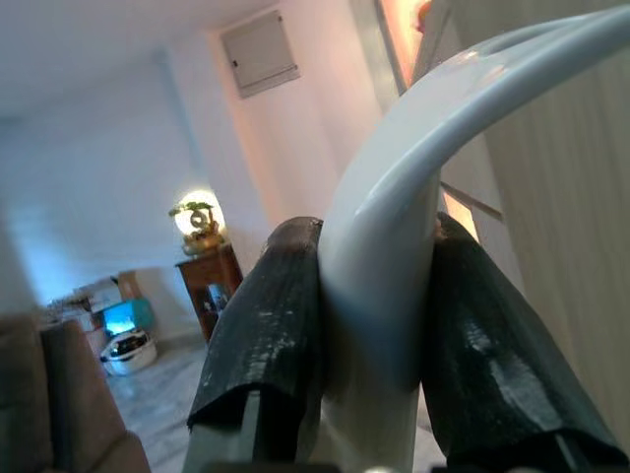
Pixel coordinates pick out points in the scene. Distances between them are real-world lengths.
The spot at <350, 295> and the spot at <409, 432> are 0.038 m apart.
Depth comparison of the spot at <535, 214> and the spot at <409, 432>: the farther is the spot at <535, 214>.
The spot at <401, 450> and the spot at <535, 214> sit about 0.757 m from each other.
